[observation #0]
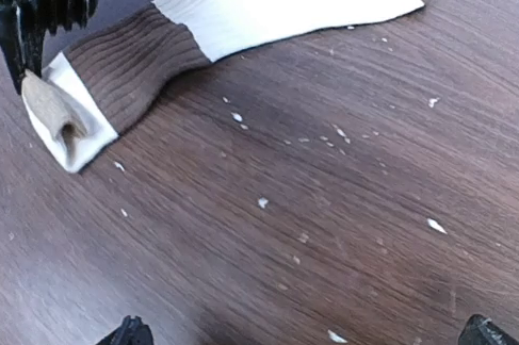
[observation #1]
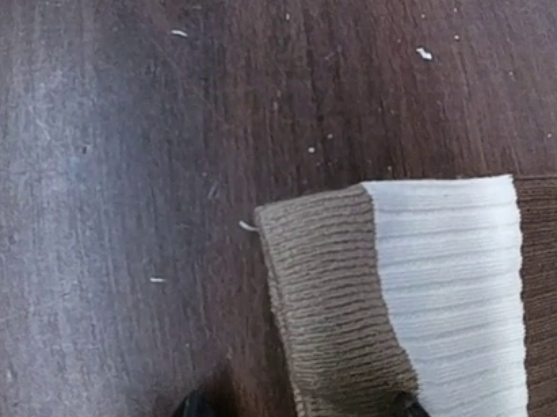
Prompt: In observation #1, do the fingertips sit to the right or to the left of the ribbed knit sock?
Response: Left

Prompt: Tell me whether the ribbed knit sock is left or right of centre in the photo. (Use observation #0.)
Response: Left

